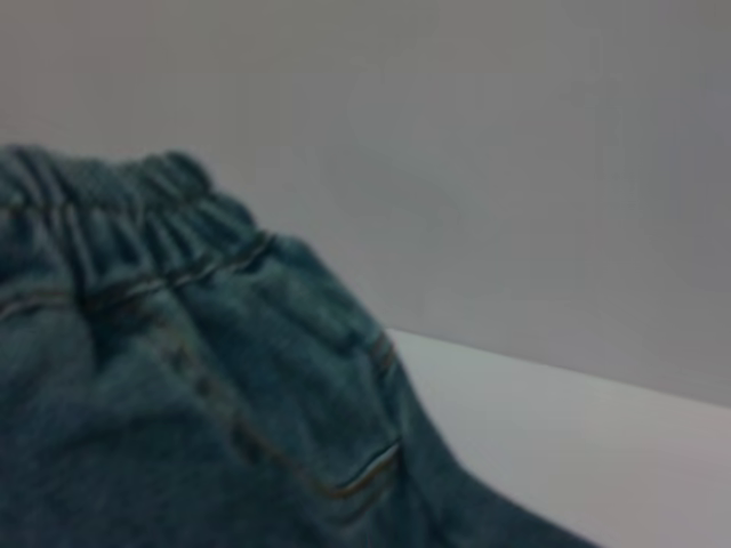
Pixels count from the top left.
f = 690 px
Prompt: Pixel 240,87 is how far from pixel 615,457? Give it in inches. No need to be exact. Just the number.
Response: 12

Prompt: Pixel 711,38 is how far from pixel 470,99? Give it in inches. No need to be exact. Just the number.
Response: 5

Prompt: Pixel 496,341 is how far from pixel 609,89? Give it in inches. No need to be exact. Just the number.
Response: 7

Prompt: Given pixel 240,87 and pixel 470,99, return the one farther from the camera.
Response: pixel 240,87

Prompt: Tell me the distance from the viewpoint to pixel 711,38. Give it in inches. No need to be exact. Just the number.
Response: 12

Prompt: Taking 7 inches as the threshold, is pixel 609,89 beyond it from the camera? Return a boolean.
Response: True

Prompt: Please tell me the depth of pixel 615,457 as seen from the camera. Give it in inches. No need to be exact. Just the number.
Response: 14

